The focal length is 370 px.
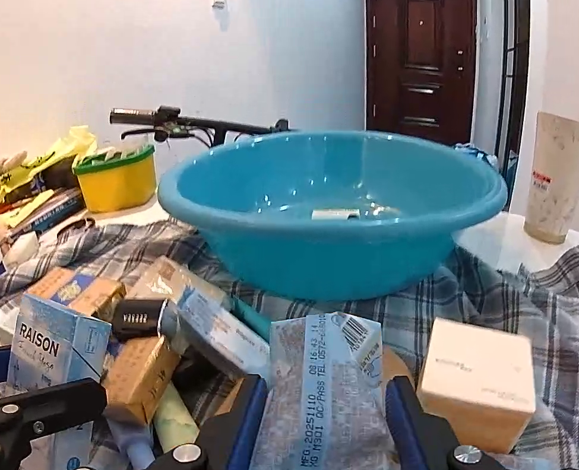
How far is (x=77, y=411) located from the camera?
0.119 metres

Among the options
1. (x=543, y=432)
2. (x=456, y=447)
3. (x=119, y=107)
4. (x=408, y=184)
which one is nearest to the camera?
(x=456, y=447)

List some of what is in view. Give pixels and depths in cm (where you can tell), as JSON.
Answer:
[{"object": "blue basin", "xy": [333, 215]}, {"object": "blue packet", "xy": [321, 429], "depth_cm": 9.4}]

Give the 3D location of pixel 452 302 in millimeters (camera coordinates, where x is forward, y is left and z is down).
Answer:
(288, -140, 55)

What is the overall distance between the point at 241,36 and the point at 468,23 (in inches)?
119.17

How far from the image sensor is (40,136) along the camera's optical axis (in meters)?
0.707

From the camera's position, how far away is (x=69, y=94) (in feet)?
2.497

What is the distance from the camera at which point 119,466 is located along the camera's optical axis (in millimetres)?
172

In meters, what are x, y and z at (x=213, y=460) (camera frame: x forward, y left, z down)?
(0.074, 0.020, 0.053)

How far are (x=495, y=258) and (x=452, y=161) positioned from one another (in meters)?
0.123

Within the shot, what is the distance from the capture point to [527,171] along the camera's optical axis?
1.374 m

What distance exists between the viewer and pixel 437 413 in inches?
5.76

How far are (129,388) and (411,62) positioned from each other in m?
4.204

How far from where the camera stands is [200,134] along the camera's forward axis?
747mm

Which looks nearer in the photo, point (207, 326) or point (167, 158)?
point (207, 326)

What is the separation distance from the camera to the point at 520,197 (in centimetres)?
148.0

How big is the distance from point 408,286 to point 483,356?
16.4 centimetres

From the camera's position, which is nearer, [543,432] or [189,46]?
[543,432]
